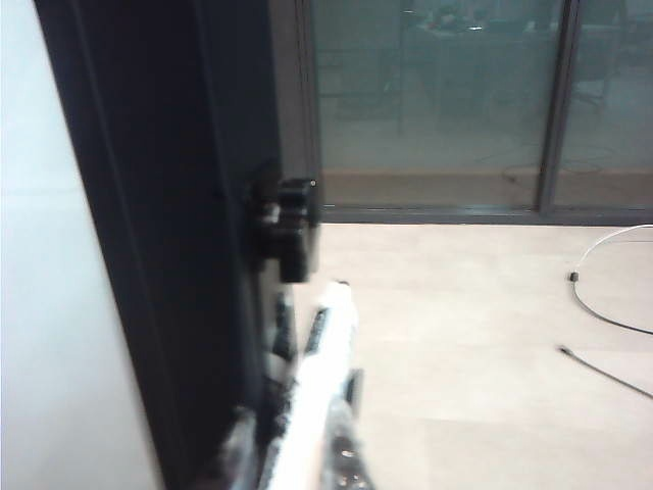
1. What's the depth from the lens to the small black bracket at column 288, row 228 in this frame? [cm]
9cm
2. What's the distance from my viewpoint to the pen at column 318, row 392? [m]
0.12m
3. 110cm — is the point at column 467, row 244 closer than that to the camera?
no
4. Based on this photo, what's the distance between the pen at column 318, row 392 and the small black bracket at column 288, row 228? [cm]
5cm
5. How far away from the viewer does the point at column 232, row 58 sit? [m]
0.08m
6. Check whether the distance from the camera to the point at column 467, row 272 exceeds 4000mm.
no
